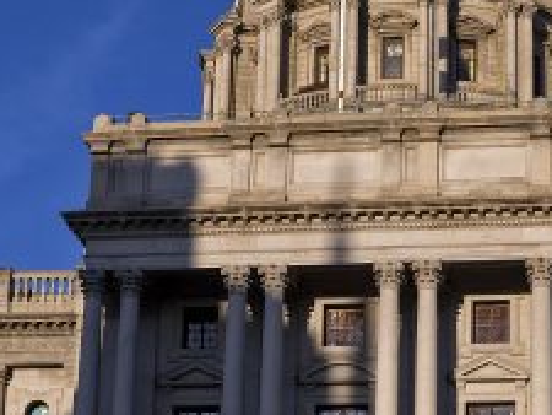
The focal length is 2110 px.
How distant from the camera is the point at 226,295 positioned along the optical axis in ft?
212

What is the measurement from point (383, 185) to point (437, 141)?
7.03 ft

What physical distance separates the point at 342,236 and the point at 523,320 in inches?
242

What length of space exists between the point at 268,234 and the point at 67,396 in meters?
13.7

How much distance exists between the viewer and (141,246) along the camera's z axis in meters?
64.5

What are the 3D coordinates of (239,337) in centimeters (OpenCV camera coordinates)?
(-110, 387, 6282)

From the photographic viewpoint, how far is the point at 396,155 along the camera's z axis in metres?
64.5

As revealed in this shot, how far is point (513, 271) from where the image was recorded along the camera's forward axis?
209ft

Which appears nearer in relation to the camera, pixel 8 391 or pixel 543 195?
pixel 543 195

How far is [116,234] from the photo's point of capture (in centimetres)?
6455

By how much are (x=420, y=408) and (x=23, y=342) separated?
18921 mm

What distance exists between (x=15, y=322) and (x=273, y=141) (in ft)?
47.8

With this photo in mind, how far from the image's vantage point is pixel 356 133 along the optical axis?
64.8m

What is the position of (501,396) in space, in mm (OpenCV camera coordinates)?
(6743, 5650, 63362)

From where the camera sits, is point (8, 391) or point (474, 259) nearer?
point (474, 259)

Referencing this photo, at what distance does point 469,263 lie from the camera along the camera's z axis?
62.9 m

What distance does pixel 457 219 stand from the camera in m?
62.9

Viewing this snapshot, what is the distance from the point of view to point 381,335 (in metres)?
62.2

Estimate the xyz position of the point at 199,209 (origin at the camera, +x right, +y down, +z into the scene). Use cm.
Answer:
(-231, 7, 6396)

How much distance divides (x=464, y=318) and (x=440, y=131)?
5772 millimetres
